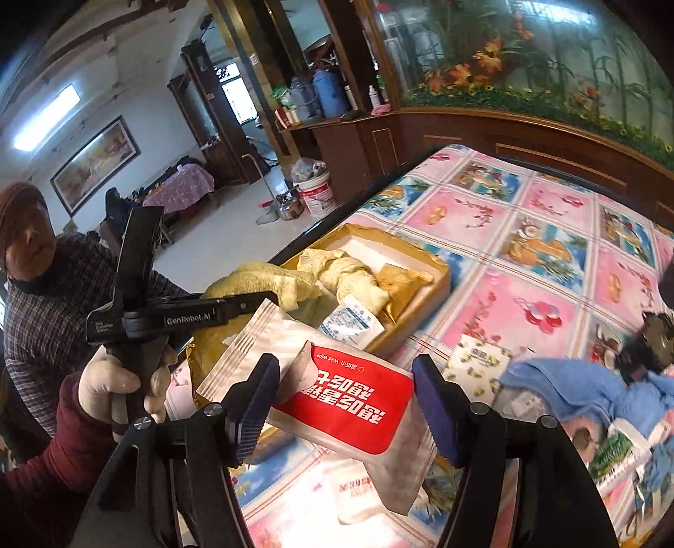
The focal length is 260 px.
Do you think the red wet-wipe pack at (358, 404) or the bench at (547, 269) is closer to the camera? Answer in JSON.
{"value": "red wet-wipe pack"}

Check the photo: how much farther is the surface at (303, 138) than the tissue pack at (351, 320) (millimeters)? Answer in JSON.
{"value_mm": 1605}

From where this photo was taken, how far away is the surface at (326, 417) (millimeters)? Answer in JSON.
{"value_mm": 105}

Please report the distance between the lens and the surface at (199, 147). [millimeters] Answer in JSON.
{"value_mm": 3649}

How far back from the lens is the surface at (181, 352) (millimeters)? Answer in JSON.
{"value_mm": 347}

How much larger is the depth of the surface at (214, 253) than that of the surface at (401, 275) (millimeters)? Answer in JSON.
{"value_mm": 2021}

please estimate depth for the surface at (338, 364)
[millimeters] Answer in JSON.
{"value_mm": 124}

